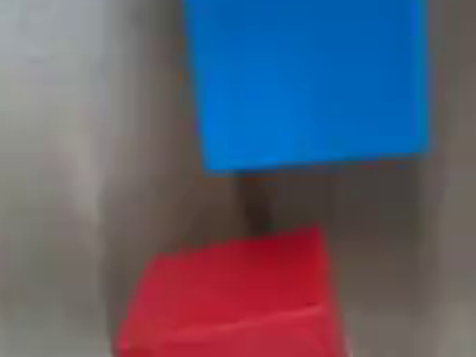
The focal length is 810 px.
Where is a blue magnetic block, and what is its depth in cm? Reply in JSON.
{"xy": [303, 1], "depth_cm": 11.6}
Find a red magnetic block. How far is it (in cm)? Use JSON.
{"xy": [230, 343], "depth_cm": 12.0}
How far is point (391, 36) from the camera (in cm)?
11.9
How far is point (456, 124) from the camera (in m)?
0.16
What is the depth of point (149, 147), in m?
0.16
